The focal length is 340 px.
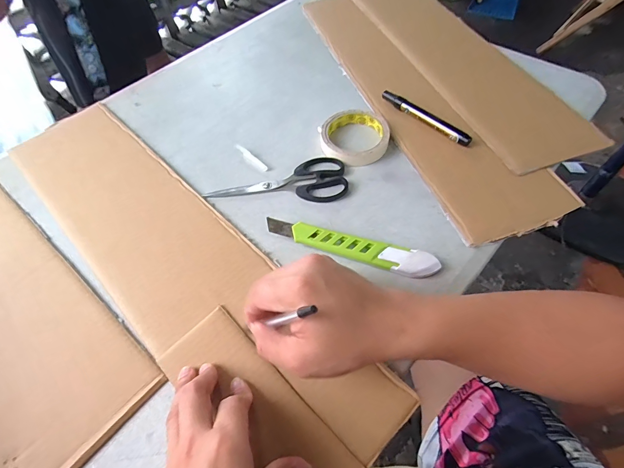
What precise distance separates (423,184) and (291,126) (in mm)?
206

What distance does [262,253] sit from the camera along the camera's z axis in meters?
0.38

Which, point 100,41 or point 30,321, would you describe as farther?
point 100,41

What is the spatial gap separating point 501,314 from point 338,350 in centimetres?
13.1

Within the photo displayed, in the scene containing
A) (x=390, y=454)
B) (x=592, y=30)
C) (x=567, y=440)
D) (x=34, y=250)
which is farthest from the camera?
(x=592, y=30)

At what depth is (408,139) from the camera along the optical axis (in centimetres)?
45.5

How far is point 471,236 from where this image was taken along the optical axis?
0.37 m

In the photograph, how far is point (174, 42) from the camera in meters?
2.35

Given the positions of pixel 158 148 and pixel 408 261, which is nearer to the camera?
pixel 408 261

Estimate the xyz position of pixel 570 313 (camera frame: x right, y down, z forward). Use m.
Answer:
(0.193, 0.060, 0.252)

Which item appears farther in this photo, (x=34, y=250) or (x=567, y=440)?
(x=567, y=440)

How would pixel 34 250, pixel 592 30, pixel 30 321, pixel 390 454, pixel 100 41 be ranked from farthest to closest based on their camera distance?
pixel 592 30
pixel 100 41
pixel 390 454
pixel 34 250
pixel 30 321

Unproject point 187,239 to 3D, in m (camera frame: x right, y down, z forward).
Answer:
(-0.145, 0.007, 0.392)

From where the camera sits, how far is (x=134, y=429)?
28.9 cm

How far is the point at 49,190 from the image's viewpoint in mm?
445

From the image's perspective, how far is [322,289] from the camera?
23.3cm

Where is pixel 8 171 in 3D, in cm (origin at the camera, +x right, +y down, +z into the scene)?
(-42.3, -8.7, 46.9)

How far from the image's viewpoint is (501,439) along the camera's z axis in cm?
43.4

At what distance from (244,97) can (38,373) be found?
0.44 m

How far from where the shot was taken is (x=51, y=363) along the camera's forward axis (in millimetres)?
319

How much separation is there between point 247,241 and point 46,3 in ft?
3.09

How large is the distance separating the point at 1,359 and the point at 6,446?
0.269 ft

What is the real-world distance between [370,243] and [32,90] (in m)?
1.17
